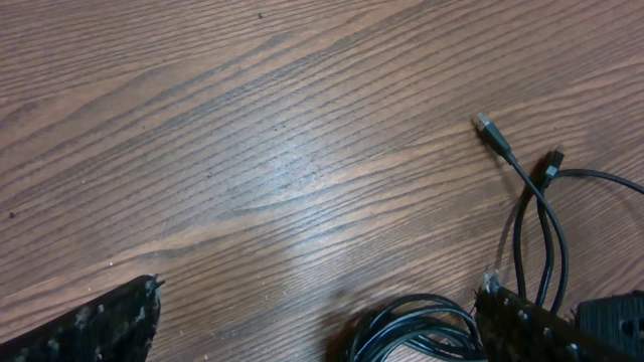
Prompt: If the gripper's shell got scuffed by the coil located at (418, 327), which side, right or left in the camera's view, would the scuff least likely be on?
1) left
2) right
Response: 1

Prompt: Counting sideways only, which of the black plug located at (552, 160) or the coil located at (418, 327) sits farther from the right side of the frame?
1) the black plug
2) the coil
Response: 2

Prompt: Because of the black plug located at (552, 160), which side of the frame is the safe lane, right or left?
1) left
2) right
Response: 1

